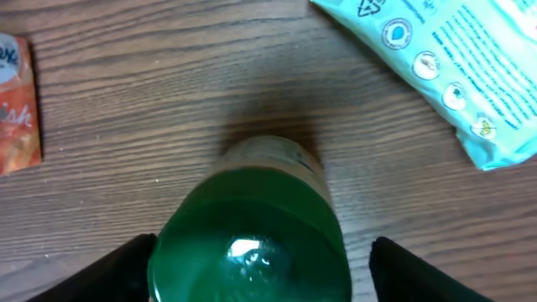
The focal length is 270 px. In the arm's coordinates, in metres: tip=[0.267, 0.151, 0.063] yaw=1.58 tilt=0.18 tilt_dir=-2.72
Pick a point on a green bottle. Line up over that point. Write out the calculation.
Green bottle: at (252, 226)
Spot straight below the gripper: (275, 177)
Error right in the image ≈ -0.002 m
Error up in the image ≈ 0.023 m (as if seen from straight overhead; perspective puts the point's pixel below the landing spot)
Image right, in the arm's axes = (cos(yaw), sin(yaw)) = (cos(1.58), sin(1.58)) = (-0.009, 1.000)
Image up, in the arm's axes = (-sin(yaw), cos(yaw)) = (-1.000, -0.009)
Move = error right × image right + error up × image up = -0.002 × (-0.009, 1.000) + 0.023 × (-1.000, -0.009) = (-0.023, -0.002) m
Target = tip + move = (0.267, 0.151) + (-0.023, -0.002) = (0.244, 0.149) m
Length of the move = √((-0.023)² + (-0.002)²) = 0.023 m
Lined up before the move (within 0.02 m)? 0.023 ≥ 0.02, so no
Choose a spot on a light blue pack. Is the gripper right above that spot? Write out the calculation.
Light blue pack: at (445, 67)
Spot straight below the gripper: (275, 177)
Error right in the image ≈ 0.074 m
Error up in the image ≈ 0.063 m
Image right, in the arm's axes = (cos(yaw), sin(yaw)) = (cos(1.58), sin(1.58)) = (-0.009, 1.000)
Image up, in the arm's axes = (-sin(yaw), cos(yaw)) = (-1.000, -0.009)
Move = error right × image right + error up × image up = 0.074 × (-0.009, 1.000) + 0.063 × (-1.000, -0.009) = (-0.064, 0.073) m
Target = tip + move = (0.267, 0.151) + (-0.064, 0.073) = (0.203, 0.224) m
Length of the move = √((-0.064)² + 0.073²) = 0.097 m
Lined up (within 0.02 m)? 0.097 ≥ 0.02, so no
